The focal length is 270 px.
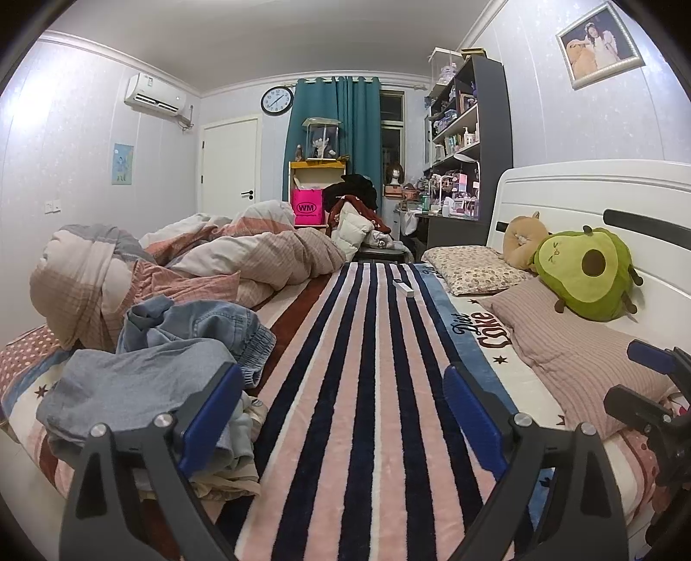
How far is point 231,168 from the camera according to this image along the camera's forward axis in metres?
2.934

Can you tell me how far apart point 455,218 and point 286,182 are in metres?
2.069

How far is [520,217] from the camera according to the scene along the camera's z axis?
3.352 feet

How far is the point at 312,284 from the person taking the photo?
1061 millimetres

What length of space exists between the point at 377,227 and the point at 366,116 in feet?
5.108

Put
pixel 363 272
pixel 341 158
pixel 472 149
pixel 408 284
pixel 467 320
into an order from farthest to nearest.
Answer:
pixel 341 158 > pixel 472 149 > pixel 363 272 > pixel 408 284 > pixel 467 320

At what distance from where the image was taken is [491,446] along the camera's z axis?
66mm

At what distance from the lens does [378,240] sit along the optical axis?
6.824 feet

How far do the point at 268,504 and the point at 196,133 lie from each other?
3.962 metres

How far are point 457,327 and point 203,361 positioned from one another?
65.4 centimetres

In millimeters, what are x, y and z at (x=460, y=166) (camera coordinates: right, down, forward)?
(1034, -1105, 2009)

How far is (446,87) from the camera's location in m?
1.680

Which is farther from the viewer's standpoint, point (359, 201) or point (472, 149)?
point (359, 201)

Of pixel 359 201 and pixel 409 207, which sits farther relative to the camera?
pixel 409 207

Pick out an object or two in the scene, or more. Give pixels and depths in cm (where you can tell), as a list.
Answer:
- white headboard [605,190]
- avocado plush [587,272]
- cluttered chair [359,225]: 202.7 cm
- bunched duvet [194,263]: 65.9 cm
- striped blanket [367,389]: 46.5 cm
- small white remote [403,288]: 99.0 cm

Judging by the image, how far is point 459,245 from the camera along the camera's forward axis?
4.953 feet

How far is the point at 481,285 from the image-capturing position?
3.041 feet

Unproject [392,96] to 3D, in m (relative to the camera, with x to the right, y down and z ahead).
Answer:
(0.605, -2.402, 2.594)
